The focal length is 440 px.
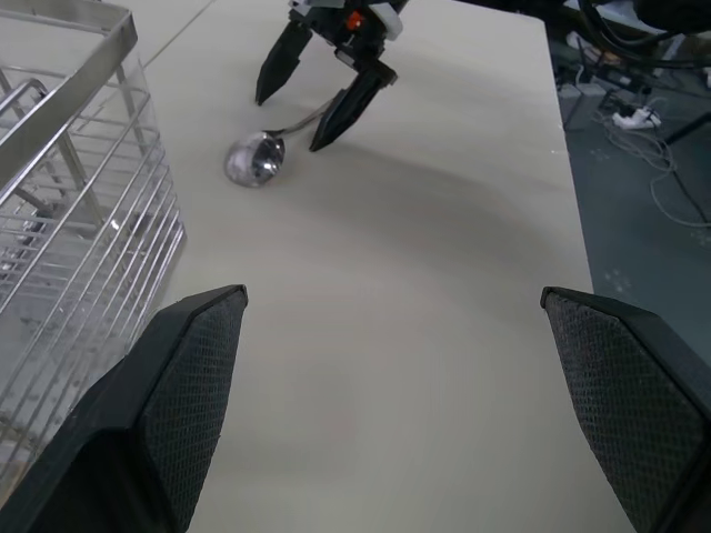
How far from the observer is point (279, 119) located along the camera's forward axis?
361mm

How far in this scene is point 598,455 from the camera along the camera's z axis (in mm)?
81

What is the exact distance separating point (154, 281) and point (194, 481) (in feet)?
0.659

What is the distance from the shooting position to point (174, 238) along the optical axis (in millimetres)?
263

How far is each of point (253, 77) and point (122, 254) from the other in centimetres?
26.1

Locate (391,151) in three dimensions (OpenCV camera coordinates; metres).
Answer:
(0.030, -0.094, 0.353)

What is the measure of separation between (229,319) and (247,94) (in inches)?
13.07

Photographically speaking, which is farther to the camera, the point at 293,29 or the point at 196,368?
the point at 293,29

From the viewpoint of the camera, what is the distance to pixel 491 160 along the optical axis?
1.206 ft

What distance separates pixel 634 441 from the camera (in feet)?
0.228

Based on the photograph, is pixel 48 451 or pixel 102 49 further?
pixel 102 49

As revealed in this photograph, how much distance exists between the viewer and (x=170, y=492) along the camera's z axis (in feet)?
0.207

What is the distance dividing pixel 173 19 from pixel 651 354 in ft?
1.692

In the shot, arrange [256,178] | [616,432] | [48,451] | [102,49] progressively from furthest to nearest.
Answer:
[256,178], [102,49], [616,432], [48,451]

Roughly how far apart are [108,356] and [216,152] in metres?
0.176

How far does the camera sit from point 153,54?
39.7cm

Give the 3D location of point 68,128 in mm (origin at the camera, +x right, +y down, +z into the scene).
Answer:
(-92, -45, 141)

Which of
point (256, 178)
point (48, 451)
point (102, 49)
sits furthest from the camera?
point (256, 178)

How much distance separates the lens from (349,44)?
1.006 feet

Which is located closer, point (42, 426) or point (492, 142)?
point (42, 426)

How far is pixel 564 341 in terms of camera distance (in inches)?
3.69

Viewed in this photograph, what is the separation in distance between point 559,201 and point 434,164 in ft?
0.339

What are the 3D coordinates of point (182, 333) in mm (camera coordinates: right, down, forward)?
(-27, 11, 70)
